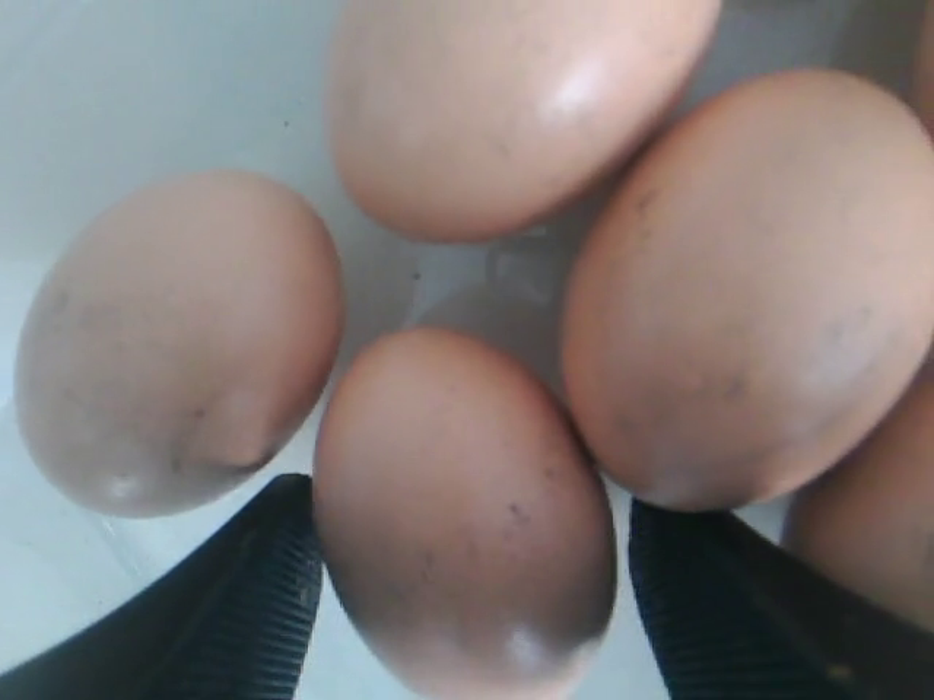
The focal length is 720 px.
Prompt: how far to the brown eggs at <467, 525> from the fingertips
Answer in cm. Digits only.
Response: 3.3

